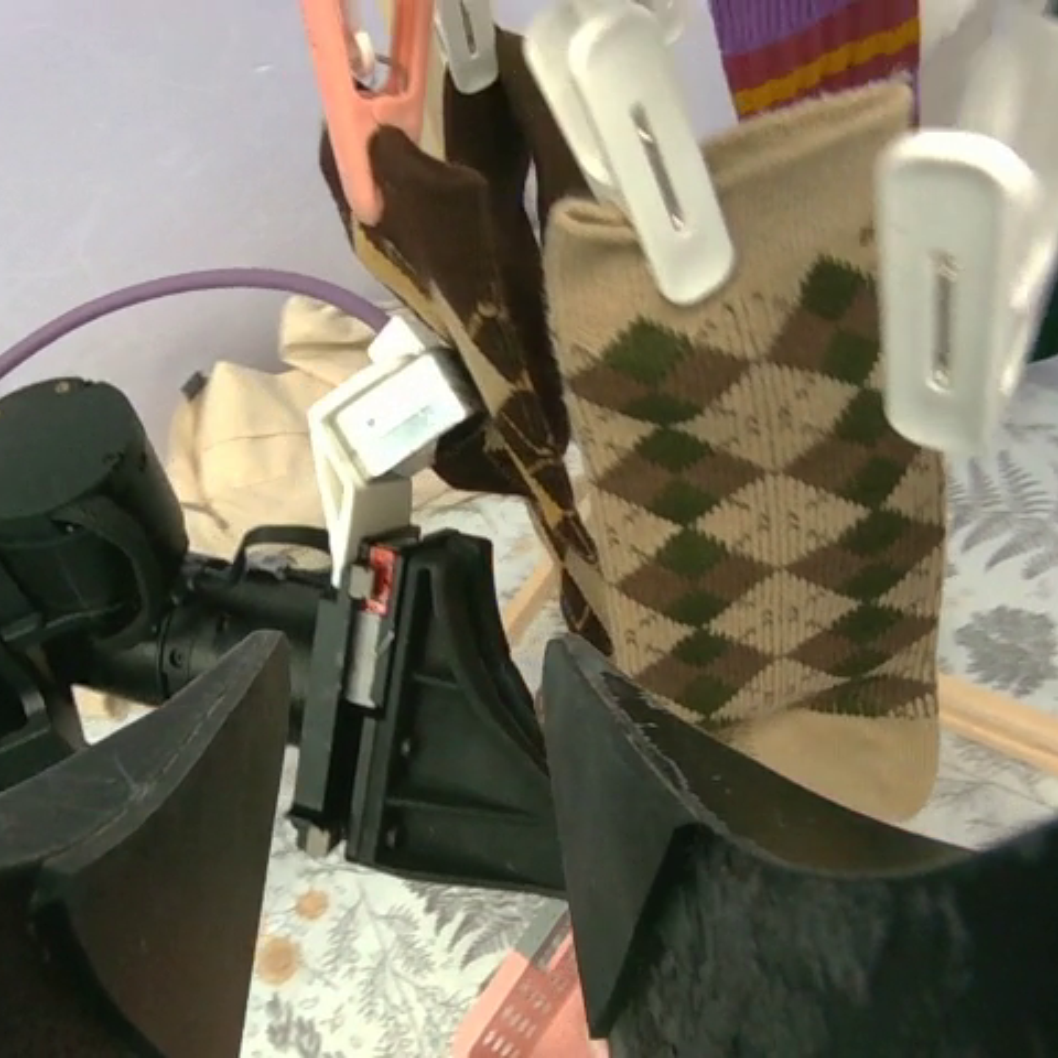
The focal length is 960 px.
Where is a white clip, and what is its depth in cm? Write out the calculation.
Pixel: (600, 65)
Endpoints: (585, 172), (689, 120)
Size in pixels = sqrt((689 - 585)^2 + (172 - 120)^2) = 116 px
Real size: about 1.9 cm
Depth = focal length * real size / size in pixels = 960 * 1.9 / 116 = 15.7 cm
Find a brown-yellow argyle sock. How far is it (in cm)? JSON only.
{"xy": [452, 247], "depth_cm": 22.7}
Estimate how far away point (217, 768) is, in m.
0.099
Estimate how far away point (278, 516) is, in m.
0.729
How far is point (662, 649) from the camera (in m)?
0.235
